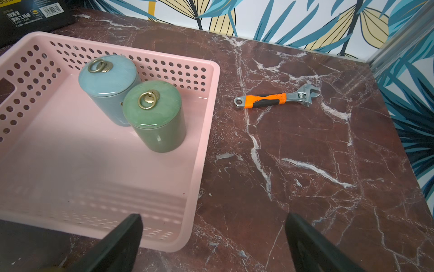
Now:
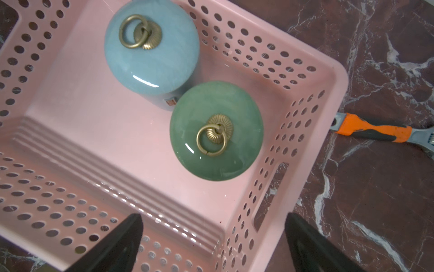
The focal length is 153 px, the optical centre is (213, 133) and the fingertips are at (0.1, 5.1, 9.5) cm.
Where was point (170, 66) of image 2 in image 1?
[119, 77]
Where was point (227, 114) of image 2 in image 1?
[155, 89]
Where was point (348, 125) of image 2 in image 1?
[249, 101]
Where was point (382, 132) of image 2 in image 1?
[270, 99]
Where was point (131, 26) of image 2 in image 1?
[95, 64]
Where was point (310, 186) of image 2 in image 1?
[244, 145]
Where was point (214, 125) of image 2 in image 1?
[147, 92]
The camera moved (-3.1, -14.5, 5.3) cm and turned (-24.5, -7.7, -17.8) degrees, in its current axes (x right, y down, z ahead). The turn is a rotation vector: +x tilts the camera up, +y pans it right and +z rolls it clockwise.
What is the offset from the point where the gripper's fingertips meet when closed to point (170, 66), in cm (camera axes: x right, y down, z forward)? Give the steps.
Match in image 1: (119, 77)
Lens distortion: small
With the camera's turn undone = (119, 77) rotated by (24.5, 7.7, 17.8) degrees = (157, -43)
Shift in y = -43 - 66 = -109 px
Pixels from centre = -43 - 133 = -176 px
Depth = (focal length * move down - pixels from centre * move ahead) / shift = (153 * (-14.5) - (-176) * 5.3) / (-109) = (-2218.5 - (-932.8)) / (-109) = -1285.7 / (-109) = 11.8 cm
Right of the camera: about -3.3 cm
Down from the camera: about -4.9 cm
Offset = (right, down, depth) - fingertips = (-3.3, -4.9, 11.8) - (0.1, 5.1, 9.5) = (-3.4, -10.0, 2.3) cm
Between the fingers? no
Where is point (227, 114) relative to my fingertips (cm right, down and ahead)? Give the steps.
Match in image 1: (155, 89)
Lens distortion: small
With the camera's turn undone = (155, 89) rotated by (24.5, 7.7, 17.8) degrees = (196, -11)
Shift in y = -11 - 114 = -125 px
Pixels from centre = -11 - 133 = -144 px
Depth = (focal length * move down - pixels from centre * move ahead) / shift = (153 * (-14.5) - (-144) * 5.3) / (-125) = (-2218.5 - (-763.2)) / (-125) = -1455.3 / (-125) = 11.6 cm
Right of the camera = (x - centre x) * depth / focal length = (227 - 213) * 11.6 / 153 = 1.1 cm
Down from the camera = (y - centre y) * depth / focal length = (114 - 133) * 11.6 / 153 = -1.4 cm
Offset = (right, down, depth) - fingertips = (1.1, -1.4, 11.6) - (0.1, 5.1, 9.5) = (1.0, -6.5, 2.1) cm
Between the fingers? no
